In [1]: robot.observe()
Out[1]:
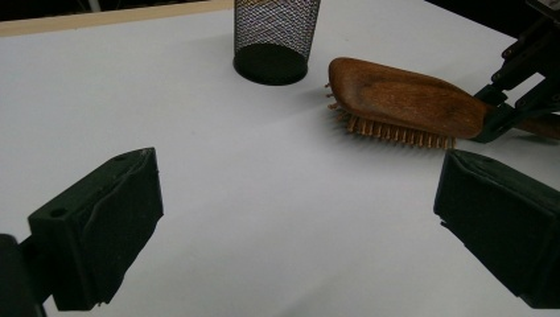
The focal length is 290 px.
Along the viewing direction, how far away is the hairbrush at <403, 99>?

22.5cm.

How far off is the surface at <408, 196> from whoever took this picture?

21.5cm.

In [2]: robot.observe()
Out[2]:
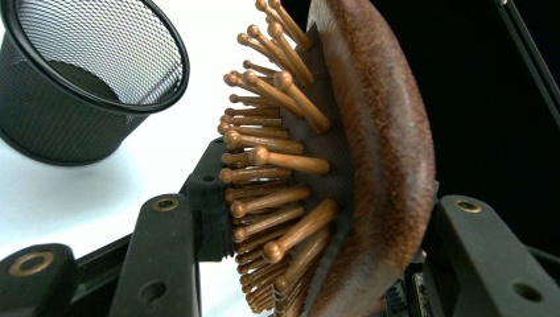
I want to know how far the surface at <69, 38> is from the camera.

19.2cm.

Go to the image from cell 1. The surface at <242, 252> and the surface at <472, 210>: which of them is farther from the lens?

The surface at <242, 252>.

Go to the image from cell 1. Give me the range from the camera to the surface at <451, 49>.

41.5cm.

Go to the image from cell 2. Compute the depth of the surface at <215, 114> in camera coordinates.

32.8cm.

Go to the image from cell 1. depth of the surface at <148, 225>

7.8cm.

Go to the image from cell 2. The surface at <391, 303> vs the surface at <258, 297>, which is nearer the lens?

The surface at <258, 297>.

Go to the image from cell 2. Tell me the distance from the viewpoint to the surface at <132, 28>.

18.8cm.

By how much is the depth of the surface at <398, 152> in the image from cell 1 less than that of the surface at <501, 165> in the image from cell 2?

77.9cm.

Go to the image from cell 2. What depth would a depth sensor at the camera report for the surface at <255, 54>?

43.0cm.

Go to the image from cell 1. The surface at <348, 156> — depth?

23.7cm.

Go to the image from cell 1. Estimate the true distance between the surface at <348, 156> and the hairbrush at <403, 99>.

6.2cm.

